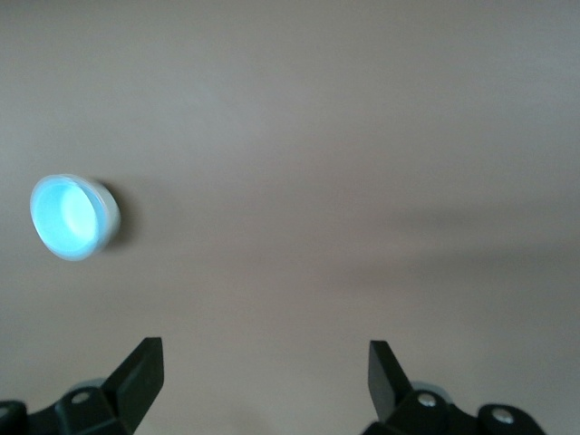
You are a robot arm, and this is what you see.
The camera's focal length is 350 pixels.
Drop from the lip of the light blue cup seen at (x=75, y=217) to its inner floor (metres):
0.04
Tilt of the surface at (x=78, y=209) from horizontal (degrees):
2
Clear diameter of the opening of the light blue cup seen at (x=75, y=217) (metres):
0.11
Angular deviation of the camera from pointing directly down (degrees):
14
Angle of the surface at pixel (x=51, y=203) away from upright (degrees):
22
